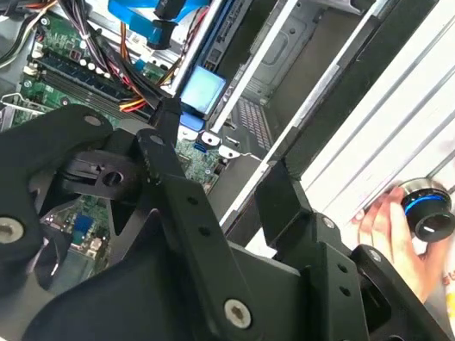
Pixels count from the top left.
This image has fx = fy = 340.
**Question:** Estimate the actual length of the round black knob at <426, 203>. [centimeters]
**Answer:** 7.4

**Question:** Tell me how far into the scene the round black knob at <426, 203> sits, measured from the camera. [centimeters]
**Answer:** 39.7

